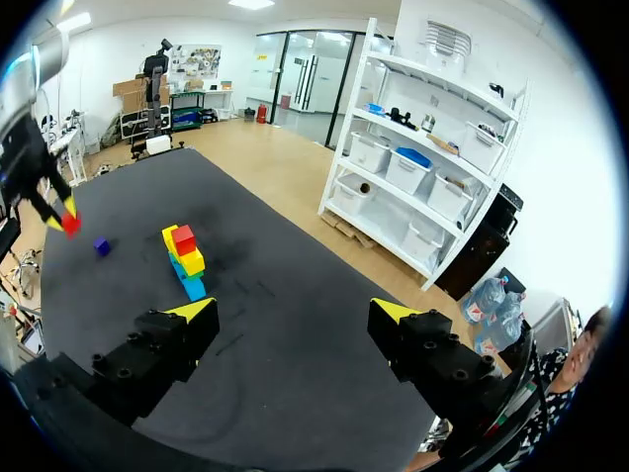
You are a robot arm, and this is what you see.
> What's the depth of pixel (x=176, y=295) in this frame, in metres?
0.30 m
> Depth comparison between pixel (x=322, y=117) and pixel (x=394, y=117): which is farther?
Pixel (x=322, y=117)
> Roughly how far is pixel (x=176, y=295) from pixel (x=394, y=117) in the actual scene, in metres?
1.63 m
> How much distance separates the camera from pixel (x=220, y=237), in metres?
0.43 m
